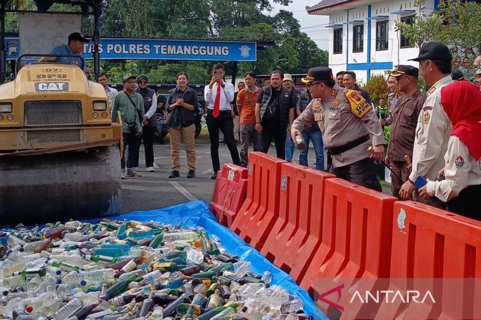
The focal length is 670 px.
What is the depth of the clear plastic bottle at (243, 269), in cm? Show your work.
Edge pixels: (236, 276), (250, 262)
True span ≈ 18.0 cm
Apparent span = sqrt((250 - 236)^2 + (276 - 262)^2) = 20 px
Distance from the camera = focal length * true span / apparent span = 670 * 18.0 / 20 = 603.0 cm
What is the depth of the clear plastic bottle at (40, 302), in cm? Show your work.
Edge pixels: (25, 311), (50, 293)
True span ≈ 24.0 cm
Apparent span = sqrt((50 - 25)^2 + (311 - 293)^2) = 31 px
Distance from the camera = focal length * true span / apparent span = 670 * 24.0 / 31 = 518.7 cm
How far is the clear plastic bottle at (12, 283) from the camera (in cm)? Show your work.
Edge pixels: (0, 284), (24, 281)
True span ≈ 21.5 cm
Apparent span = sqrt((24 - 0)^2 + (284 - 281)^2) = 24 px
Distance from the camera = focal length * true span / apparent span = 670 * 21.5 / 24 = 600.2 cm
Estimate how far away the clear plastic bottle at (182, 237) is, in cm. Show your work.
Edge pixels: (163, 236), (197, 236)
True span ≈ 38.0 cm
Apparent span = 197 - 163 = 34 px
Distance from the camera = focal length * true span / apparent span = 670 * 38.0 / 34 = 748.8 cm
